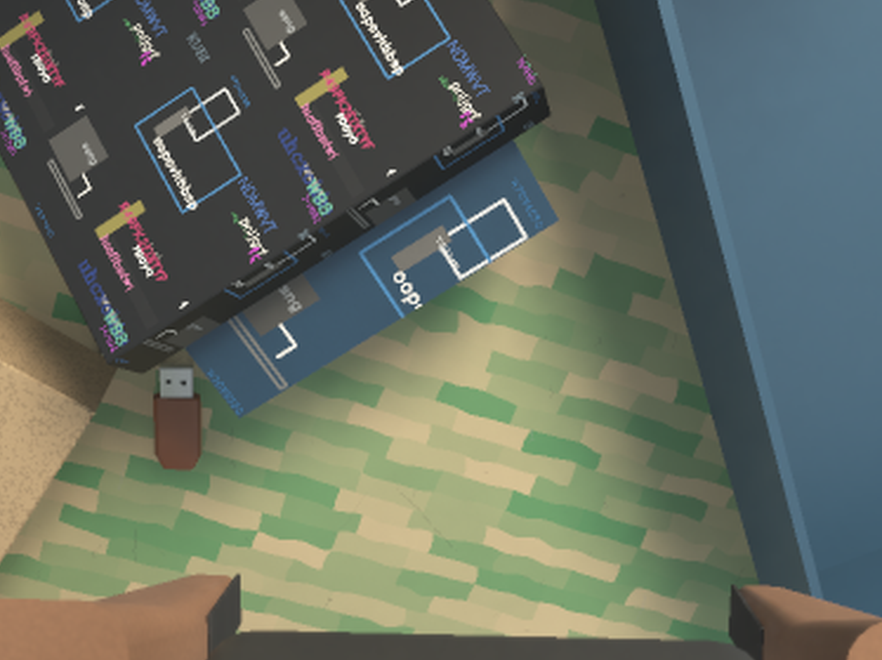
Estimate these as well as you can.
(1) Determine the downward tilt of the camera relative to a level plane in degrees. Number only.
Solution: 70
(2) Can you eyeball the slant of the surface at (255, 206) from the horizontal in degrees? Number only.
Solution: 34
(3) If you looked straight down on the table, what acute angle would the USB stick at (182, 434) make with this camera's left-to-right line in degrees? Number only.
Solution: 86
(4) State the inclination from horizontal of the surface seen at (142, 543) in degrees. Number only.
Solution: 0
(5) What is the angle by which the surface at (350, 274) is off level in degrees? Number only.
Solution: 0
